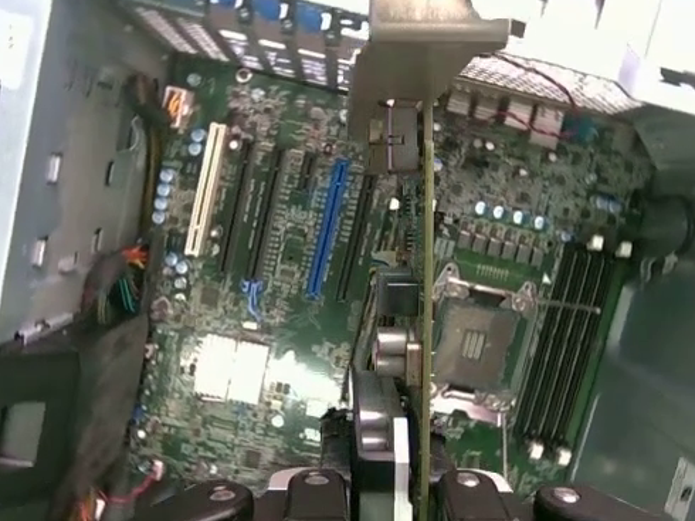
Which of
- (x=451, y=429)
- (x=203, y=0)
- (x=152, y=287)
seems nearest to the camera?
(x=203, y=0)

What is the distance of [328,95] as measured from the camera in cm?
36.3

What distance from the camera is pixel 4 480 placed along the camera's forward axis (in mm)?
247

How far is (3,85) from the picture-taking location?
217 millimetres

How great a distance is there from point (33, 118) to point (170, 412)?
0.228 m

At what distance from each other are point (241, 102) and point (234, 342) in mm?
158

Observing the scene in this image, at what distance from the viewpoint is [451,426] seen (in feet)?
1.273

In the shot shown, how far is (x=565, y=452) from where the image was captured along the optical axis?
1.238 feet

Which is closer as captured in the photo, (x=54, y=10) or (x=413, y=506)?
(x=413, y=506)

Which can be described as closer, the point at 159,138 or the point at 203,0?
the point at 203,0

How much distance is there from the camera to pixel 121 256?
32.3cm

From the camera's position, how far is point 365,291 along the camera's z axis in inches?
14.71

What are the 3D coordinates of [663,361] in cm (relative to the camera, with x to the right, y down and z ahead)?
(18.4, 5.9, 32.1)

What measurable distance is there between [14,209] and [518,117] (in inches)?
10.71

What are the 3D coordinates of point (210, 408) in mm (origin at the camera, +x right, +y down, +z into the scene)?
(-94, 101, 383)

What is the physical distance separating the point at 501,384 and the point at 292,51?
25.4 centimetres

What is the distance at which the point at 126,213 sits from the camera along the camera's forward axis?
0.345 metres

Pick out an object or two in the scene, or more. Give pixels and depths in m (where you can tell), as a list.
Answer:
- gpu [426, 273]
- motherboard [271, 273]: 0.374 m
